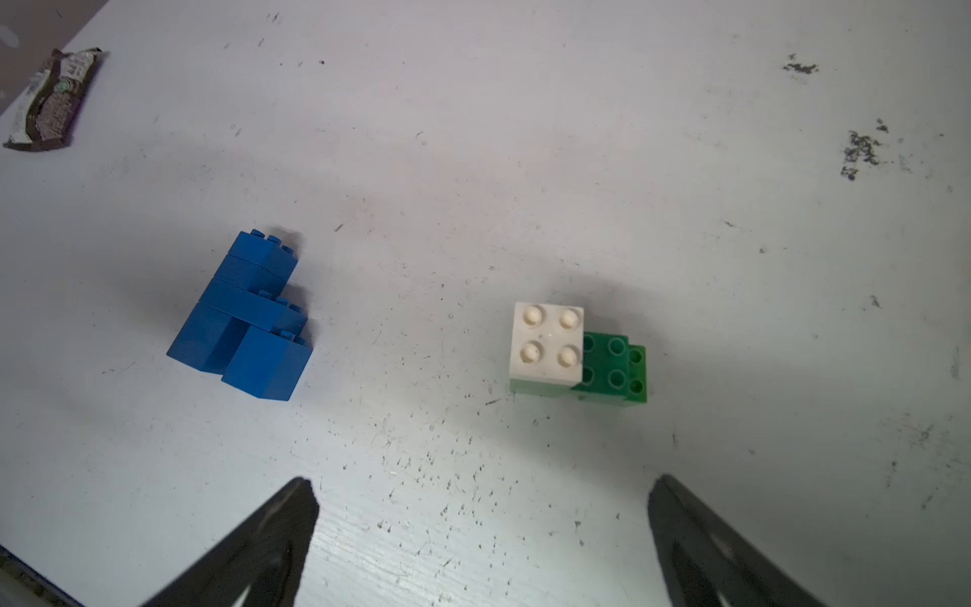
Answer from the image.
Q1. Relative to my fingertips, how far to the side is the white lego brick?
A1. right by 1.1 inches

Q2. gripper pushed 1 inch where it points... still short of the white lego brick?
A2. yes

